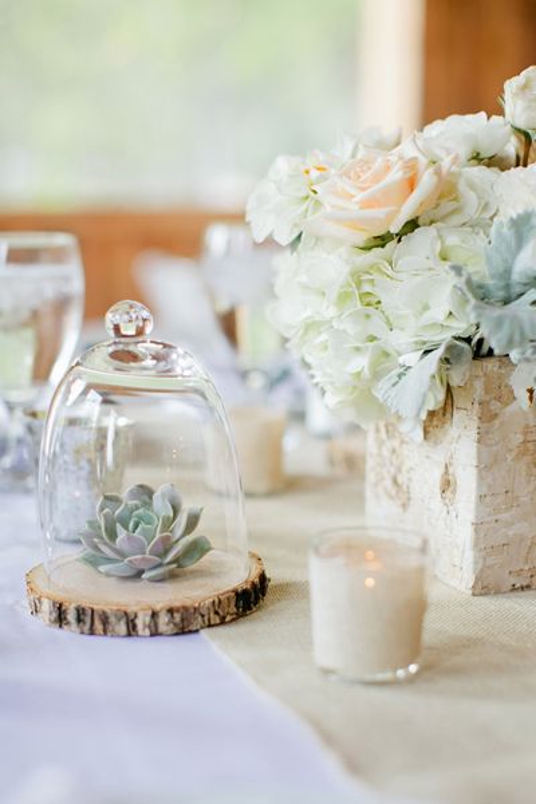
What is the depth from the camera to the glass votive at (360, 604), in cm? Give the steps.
Opposite edges: (367, 527), (367, 682)
True span parallel to the image plane ≈ 7.2 cm
Span in pixels = 682 − 527 = 155 px
Focal length ≈ 1680 px
Distance = focal length × true span / span in pixels = 1680 × 7.2 / 155 = 78.0 cm
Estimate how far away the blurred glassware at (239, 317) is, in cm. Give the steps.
Opposite edges: (234, 223), (252, 385)
True span parallel to the image plane ≈ 13.3 cm
Span in pixels = √((252 − 234)² + (385 − 223)²) = 163 px
Distance = focal length × true span / span in pixels = 1680 × 13.3 / 163 = 137.1 cm
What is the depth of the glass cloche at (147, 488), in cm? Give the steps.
Opposite edges: (135, 301), (135, 636)
True span parallel to the image plane ≈ 18.1 cm
Span in pixels = 636 − 301 = 335 px
Distance = focal length × true span / span in pixels = 1680 × 18.1 / 335 = 90.8 cm
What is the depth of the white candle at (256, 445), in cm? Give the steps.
Opposite edges: (255, 405), (255, 496)
True span parallel to the image plane ≈ 6.2 cm
Span in pixels = 496 − 405 = 91 px
Distance = focal length × true span / span in pixels = 1680 × 6.2 / 91 = 114.5 cm
